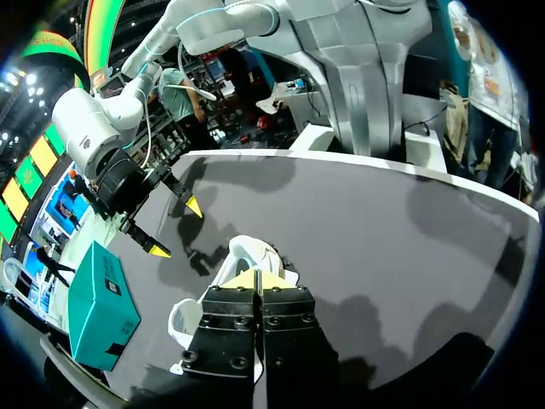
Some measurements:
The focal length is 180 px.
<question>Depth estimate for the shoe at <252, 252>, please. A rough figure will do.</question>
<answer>21 cm</answer>
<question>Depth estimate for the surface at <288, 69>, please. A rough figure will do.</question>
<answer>100 cm</answer>
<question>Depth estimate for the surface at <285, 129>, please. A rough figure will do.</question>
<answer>211 cm</answer>
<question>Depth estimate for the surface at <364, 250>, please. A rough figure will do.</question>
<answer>26 cm</answer>
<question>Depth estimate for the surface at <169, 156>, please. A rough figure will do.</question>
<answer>215 cm</answer>
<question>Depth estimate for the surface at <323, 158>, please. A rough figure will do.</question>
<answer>45 cm</answer>
